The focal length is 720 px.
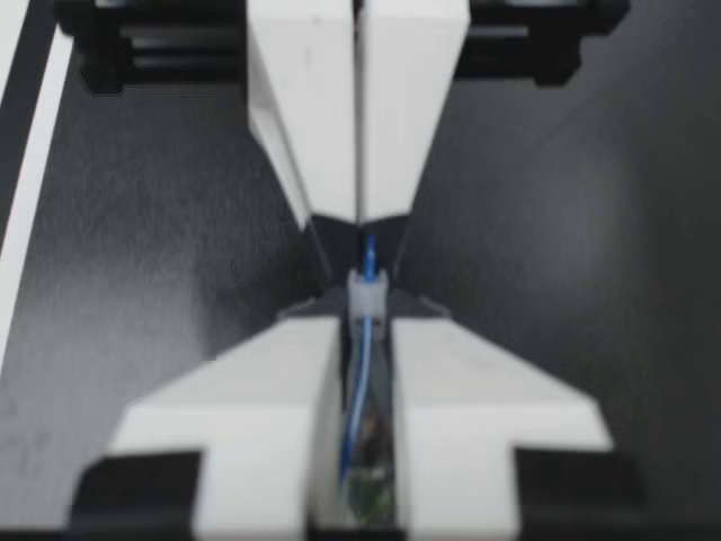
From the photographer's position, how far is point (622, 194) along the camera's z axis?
1.132 ft

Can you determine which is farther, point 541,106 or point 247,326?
point 541,106

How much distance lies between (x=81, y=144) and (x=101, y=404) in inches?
4.93

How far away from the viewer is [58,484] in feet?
0.895

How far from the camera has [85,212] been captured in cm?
32.0

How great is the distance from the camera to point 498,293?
12.55 inches

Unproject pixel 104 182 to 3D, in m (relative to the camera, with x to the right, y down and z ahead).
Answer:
(-0.115, -0.045, 0.327)

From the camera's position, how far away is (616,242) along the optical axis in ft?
1.095

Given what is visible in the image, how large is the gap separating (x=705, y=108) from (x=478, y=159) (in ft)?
0.418

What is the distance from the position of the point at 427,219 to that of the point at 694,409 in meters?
0.141

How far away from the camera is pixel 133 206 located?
12.70 inches

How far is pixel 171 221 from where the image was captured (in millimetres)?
321

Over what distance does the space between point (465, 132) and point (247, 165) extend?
0.354 ft

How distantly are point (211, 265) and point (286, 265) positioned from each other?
0.033m

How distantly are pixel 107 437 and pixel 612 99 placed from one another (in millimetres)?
290

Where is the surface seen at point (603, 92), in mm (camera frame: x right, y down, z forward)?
(127, -97, 369)

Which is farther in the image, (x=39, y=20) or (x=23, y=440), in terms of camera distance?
(x=39, y=20)

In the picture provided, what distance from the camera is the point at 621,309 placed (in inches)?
12.61

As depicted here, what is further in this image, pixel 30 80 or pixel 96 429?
pixel 30 80

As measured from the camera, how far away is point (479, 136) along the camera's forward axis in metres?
0.353

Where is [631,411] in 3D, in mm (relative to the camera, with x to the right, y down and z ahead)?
(115, 55, 301)
